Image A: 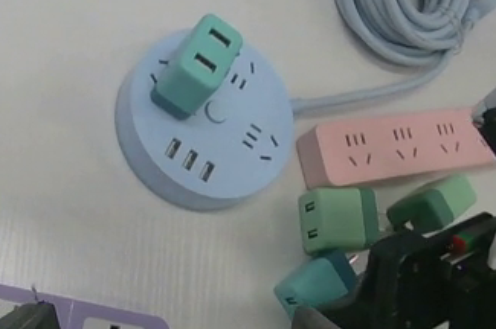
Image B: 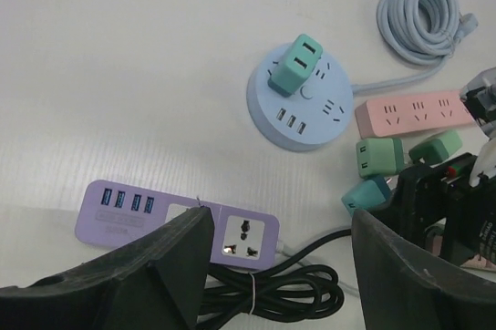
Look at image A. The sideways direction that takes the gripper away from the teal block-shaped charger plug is left.
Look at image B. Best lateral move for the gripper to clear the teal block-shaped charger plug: left.
